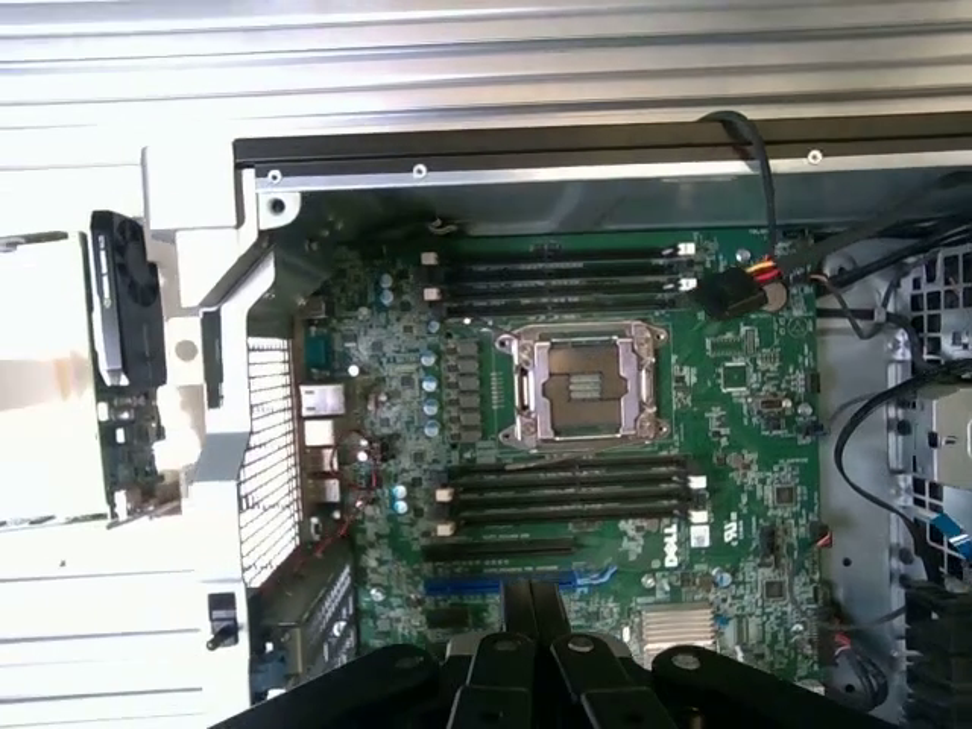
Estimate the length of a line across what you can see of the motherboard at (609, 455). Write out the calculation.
True size ≈ 30.1 cm
Endpoints: (316, 454), (817, 457)
Size in the image = sqrt((817 - 316)^2 + (457 - 454)^2) = 501 px
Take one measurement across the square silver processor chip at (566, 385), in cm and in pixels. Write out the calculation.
True size ≈ 8.2 cm
Endpoints: (516, 388), (654, 381)
Size in the image = sqrt((654 - 516)^2 + (388 - 381)^2) = 138 px
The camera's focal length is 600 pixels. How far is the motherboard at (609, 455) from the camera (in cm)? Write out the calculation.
Distance = focal length * true size / size in the image = 600 * 30.1 / 501 = 36.0 cm
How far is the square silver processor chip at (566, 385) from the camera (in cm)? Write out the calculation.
Distance = focal length * true size / size in the image = 600 * 8.2 / 138 = 35.7 cm
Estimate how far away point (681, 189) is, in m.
0.270
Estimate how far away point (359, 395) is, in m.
0.359
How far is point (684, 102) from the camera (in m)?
0.370
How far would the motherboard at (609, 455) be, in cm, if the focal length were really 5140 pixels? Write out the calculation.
Distance = focal length * true size / size in the image = 5140 * 30.1 / 501 = 308.8 cm
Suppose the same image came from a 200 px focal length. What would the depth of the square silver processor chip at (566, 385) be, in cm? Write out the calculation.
Distance = focal length * true size / size in the image = 200 * 8.2 / 138 = 11.9 cm
